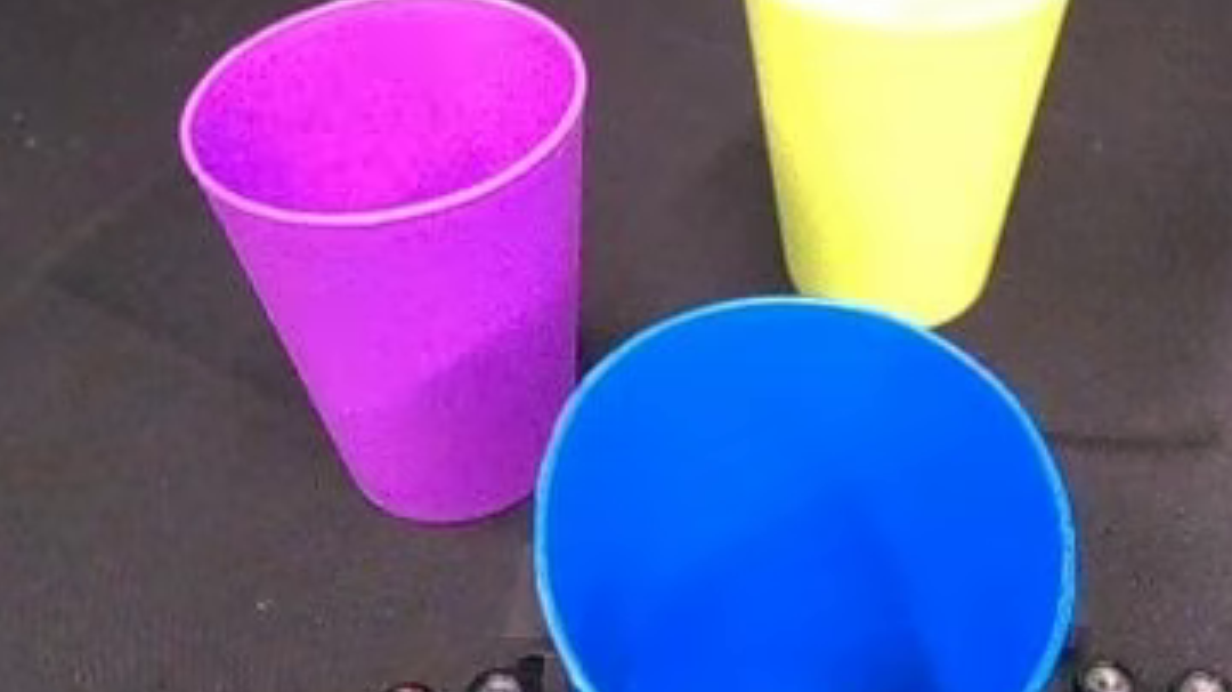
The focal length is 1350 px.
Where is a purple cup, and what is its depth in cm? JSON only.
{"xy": [385, 149], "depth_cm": 25.2}
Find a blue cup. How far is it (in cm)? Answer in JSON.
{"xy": [802, 553], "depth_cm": 18.6}
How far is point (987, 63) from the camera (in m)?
0.233
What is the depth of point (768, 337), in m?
0.172
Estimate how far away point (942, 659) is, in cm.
18.0
